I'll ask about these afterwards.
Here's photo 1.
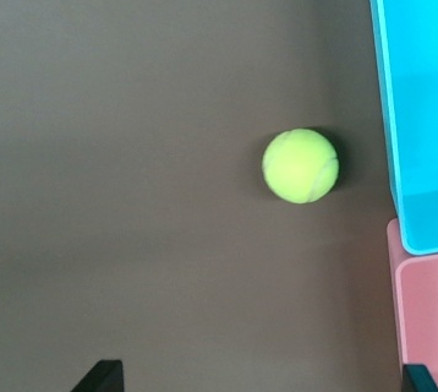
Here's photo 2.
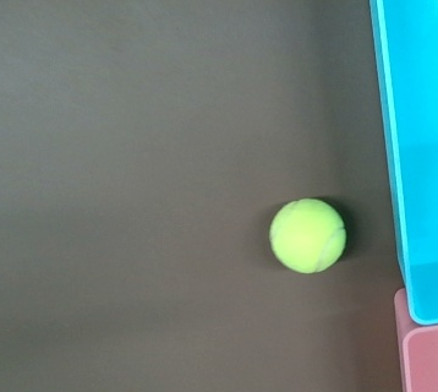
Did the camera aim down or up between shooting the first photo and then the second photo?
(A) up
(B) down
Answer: (A)
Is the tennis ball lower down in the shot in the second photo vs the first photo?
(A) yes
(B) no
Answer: (A)
